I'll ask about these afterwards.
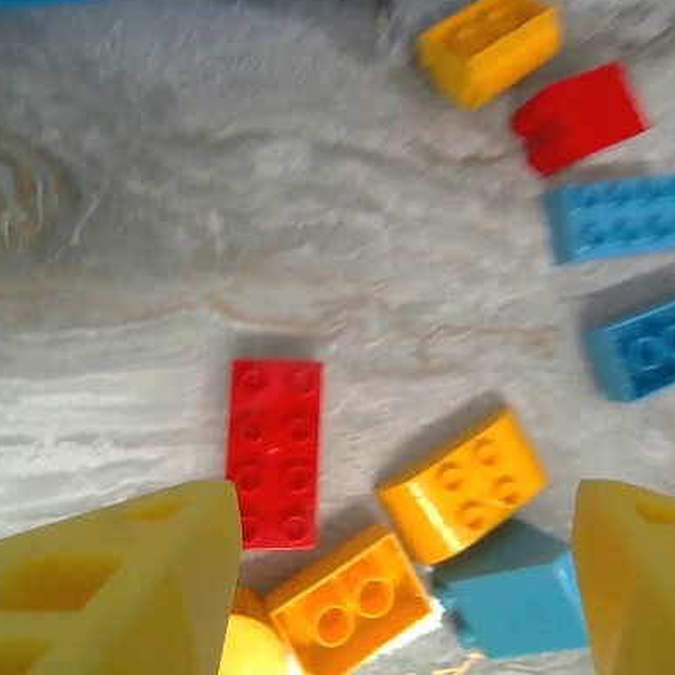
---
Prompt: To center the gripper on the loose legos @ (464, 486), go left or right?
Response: Right

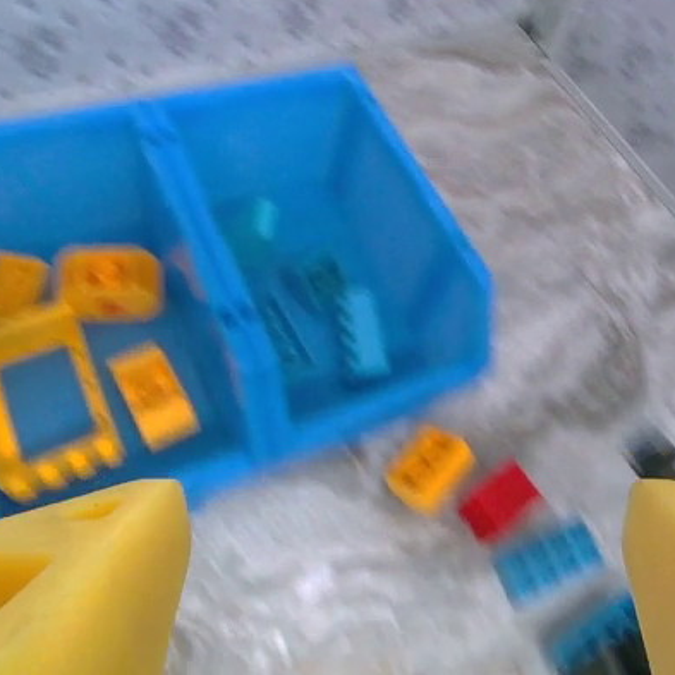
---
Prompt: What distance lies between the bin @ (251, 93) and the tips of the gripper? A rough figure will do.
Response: 41 cm

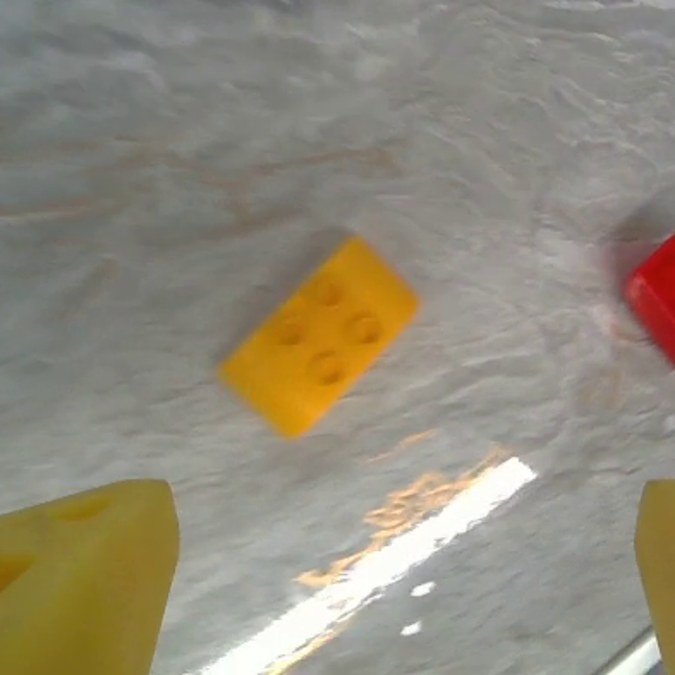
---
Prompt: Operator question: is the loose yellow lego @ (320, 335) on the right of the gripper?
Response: No

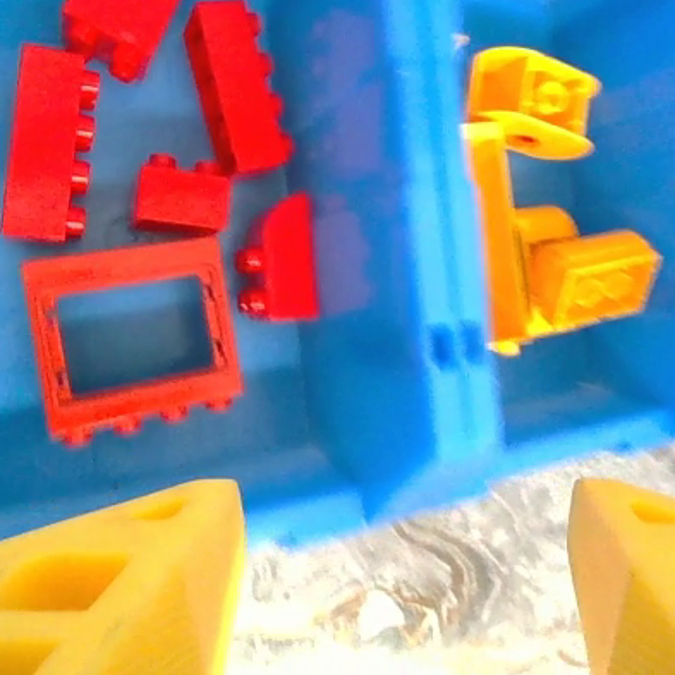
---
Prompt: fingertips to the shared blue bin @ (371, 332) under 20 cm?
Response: Yes

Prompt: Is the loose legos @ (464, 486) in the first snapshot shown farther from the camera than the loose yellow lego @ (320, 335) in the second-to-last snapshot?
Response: Yes

